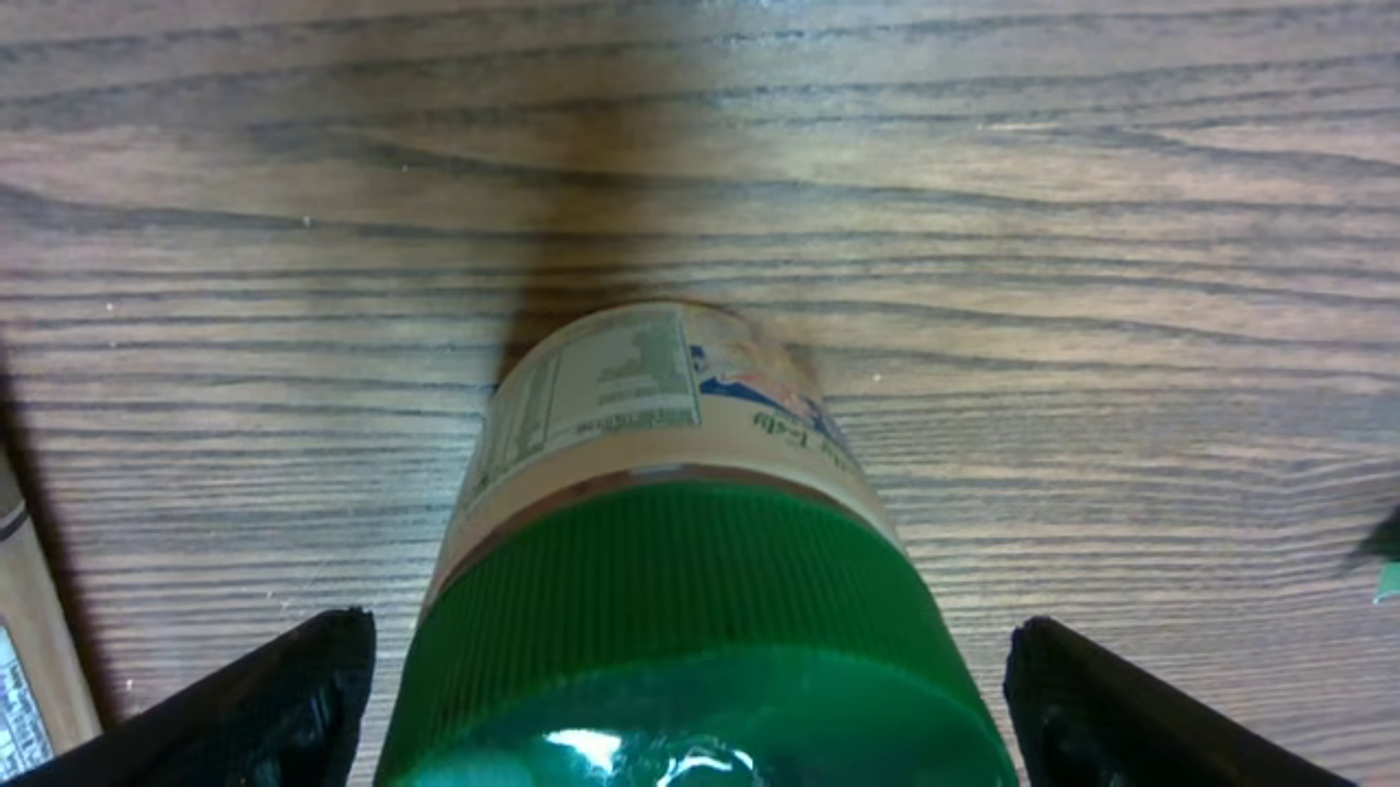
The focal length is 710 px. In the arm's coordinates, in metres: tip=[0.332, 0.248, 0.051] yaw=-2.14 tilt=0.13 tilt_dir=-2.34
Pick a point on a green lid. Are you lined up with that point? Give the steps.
Green lid: at (690, 659)
Going straight down, the gripper lands at: (658, 442)
Error right in the image: about -0.003 m
Error up in the image: about 0.024 m, ignoring height (the point only appears below the landing spot because of the viewpoint)
Image right, in the arm's axes = (cos(yaw), sin(yaw)) = (cos(-2.14), sin(-2.14)) = (-0.539, -0.842)
Image up, in the arm's axes = (-sin(yaw), cos(yaw)) = (0.842, -0.539)
Move = error right * image right + error up * image up = -0.003 * (-0.539, -0.842) + 0.024 * (0.842, -0.539) = (0.022, -0.010) m
Goal = tip + move = (0.332, 0.248) + (0.022, -0.010) = (0.354, 0.238) m
Length of the move = sqrt(0.022^2 + (-0.010)^2) = 0.024 m
Lined up (within 0.02 m)? 0.024 >= 0.02, so no
